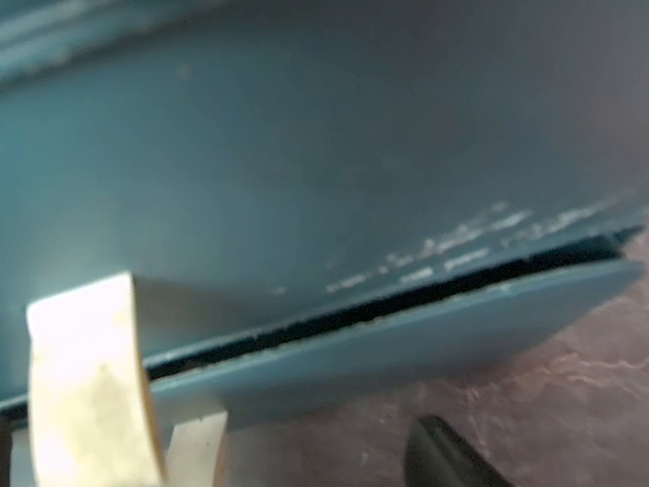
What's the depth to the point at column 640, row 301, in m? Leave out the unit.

0.176

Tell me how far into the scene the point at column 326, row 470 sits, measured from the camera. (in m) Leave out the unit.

0.156

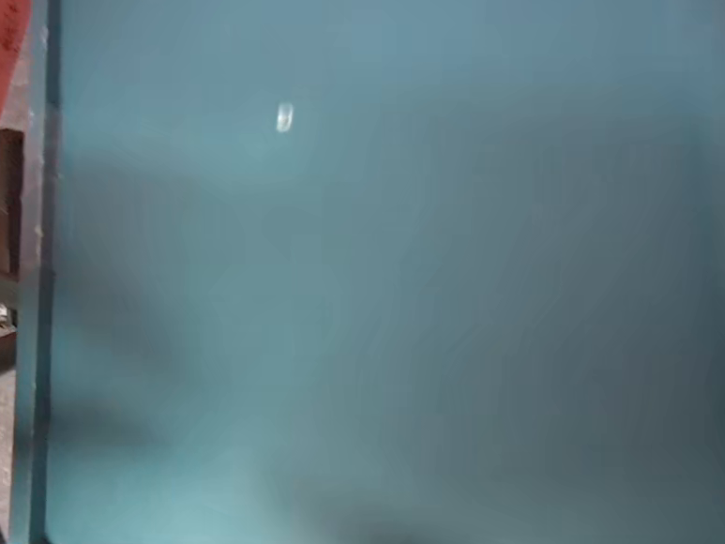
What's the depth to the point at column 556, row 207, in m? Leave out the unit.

0.123

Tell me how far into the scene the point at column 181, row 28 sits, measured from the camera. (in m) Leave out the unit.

0.180

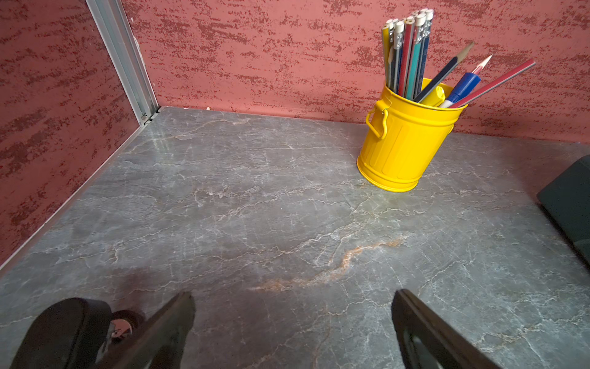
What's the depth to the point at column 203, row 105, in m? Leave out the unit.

0.438

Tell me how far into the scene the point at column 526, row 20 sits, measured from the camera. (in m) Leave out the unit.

0.334

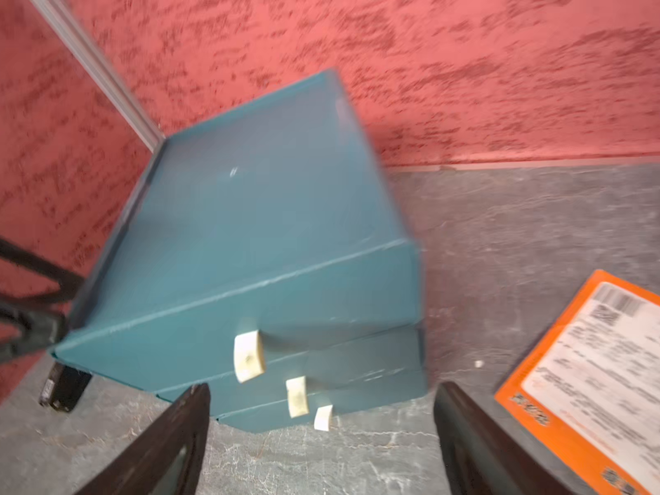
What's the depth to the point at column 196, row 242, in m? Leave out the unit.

0.159

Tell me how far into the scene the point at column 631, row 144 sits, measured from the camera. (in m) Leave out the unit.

0.392

